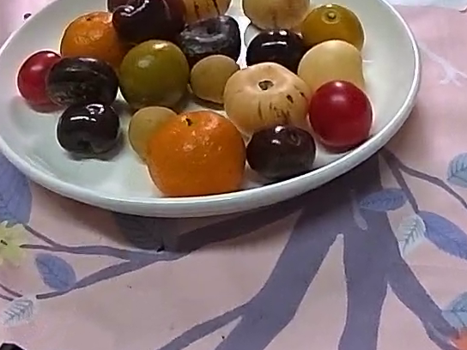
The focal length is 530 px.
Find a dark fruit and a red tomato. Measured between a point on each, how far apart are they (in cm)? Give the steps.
Dark fruit: pixel (280, 151), depth: about 23.7 cm
Red tomato: pixel (342, 111), depth: about 24.8 cm
Offset in the image plane: about 3.6 cm
Depth offset = 24.8 - 23.7 = 1.1 cm
Straight-line distance = sqrt(offset in the image plane^2 + depth offset^2) = sqrt(3.6^2 + 1.1^2) = 3.8 cm
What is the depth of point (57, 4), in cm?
34.1
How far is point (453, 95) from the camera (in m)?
0.306
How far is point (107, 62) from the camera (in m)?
0.295
